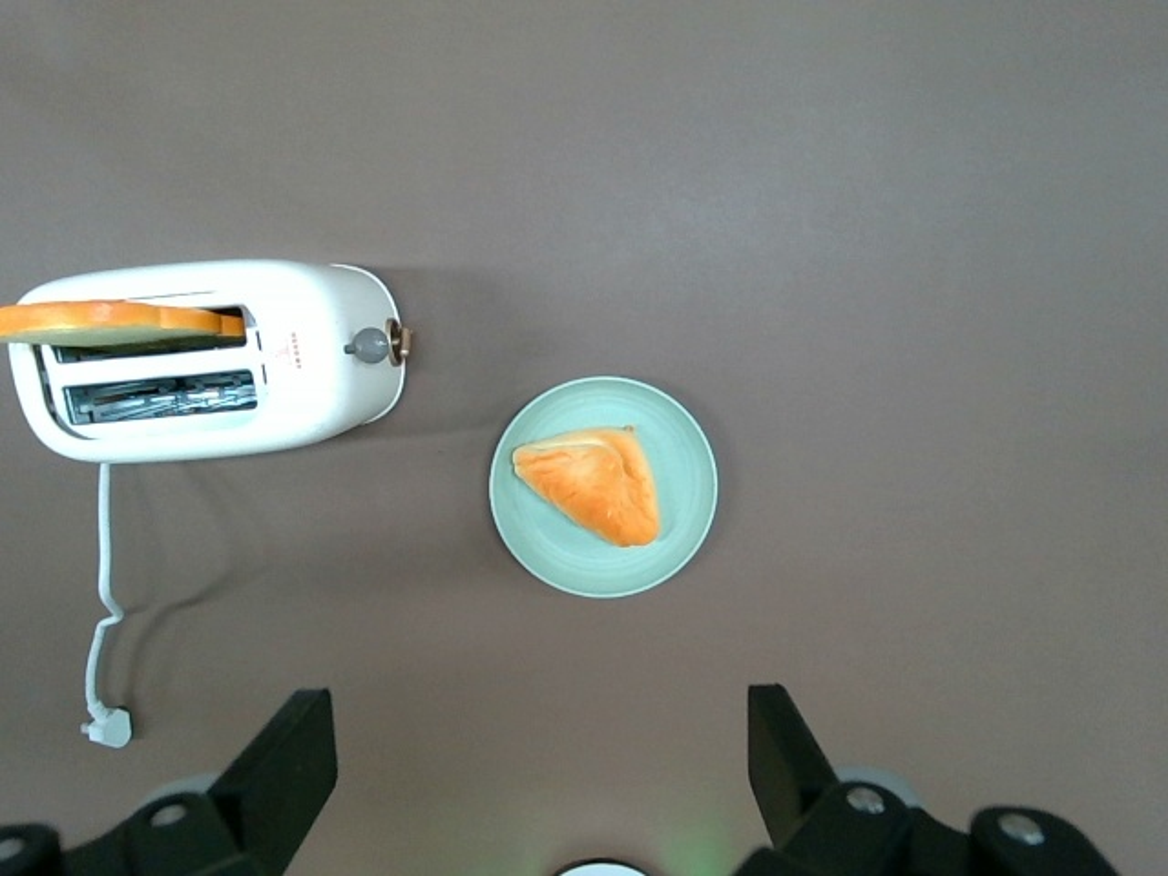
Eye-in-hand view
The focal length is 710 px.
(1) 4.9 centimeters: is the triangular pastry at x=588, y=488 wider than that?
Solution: yes
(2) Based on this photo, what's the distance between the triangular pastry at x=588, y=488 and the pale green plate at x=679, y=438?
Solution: Somewhere around 9.5 centimeters.
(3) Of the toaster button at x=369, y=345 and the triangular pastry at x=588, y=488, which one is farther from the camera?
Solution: The triangular pastry is the farther one.
